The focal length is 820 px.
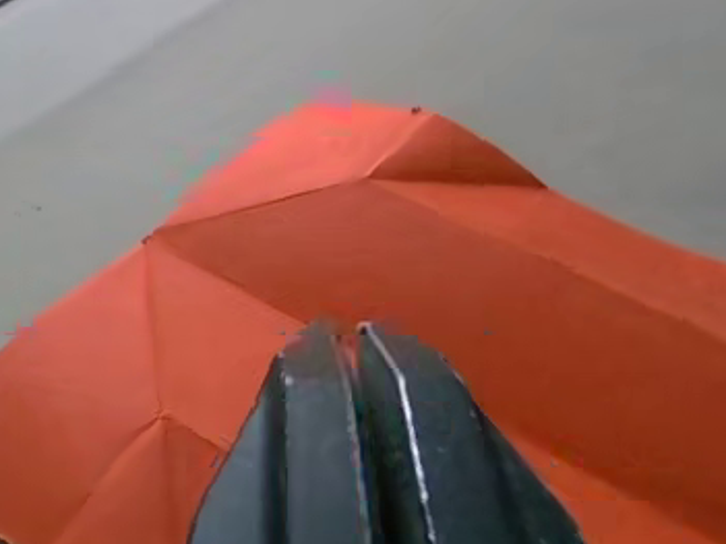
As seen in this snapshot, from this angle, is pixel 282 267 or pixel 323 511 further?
pixel 282 267

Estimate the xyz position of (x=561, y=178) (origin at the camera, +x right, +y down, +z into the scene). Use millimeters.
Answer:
(47, -22, 201)

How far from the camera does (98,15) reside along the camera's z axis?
0.253 metres

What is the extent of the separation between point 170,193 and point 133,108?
4.1 centimetres

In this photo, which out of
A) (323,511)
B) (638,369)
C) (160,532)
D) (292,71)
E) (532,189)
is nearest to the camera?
(323,511)

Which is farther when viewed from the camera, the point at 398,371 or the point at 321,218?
the point at 321,218

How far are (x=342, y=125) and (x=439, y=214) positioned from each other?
0.048m

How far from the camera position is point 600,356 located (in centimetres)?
15.4

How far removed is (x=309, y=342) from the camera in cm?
8.4

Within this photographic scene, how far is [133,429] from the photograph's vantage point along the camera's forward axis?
0.137 m

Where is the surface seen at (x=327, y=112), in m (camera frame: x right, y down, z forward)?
(-0.010, -0.041, 0.215)

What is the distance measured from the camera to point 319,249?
16.8 cm

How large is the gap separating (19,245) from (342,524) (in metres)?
0.138

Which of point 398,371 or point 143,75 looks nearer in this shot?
point 398,371

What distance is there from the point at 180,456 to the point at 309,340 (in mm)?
58

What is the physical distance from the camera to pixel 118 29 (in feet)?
0.811

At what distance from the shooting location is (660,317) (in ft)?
0.521

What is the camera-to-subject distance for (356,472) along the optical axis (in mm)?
65

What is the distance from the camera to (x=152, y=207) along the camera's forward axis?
0.607ft

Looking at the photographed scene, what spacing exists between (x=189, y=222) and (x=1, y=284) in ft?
0.137

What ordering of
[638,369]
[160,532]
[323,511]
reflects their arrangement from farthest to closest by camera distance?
1. [638,369]
2. [160,532]
3. [323,511]

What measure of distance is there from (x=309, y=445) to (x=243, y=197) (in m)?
0.120

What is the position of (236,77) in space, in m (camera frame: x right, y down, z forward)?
(-0.036, -0.055, 0.230)
